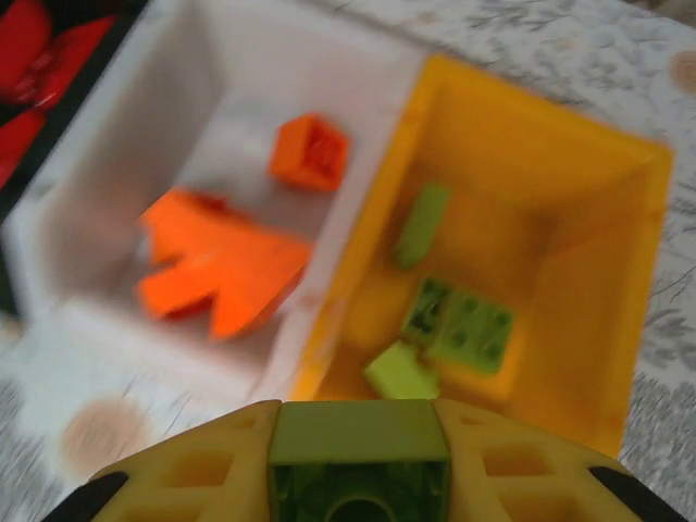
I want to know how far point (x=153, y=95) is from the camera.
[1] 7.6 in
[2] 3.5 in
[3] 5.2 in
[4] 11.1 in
1
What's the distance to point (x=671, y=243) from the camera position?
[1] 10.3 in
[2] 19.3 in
1
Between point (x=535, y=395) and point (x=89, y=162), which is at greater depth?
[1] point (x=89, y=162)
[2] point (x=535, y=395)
2
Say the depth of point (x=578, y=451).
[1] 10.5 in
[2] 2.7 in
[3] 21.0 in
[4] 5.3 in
2
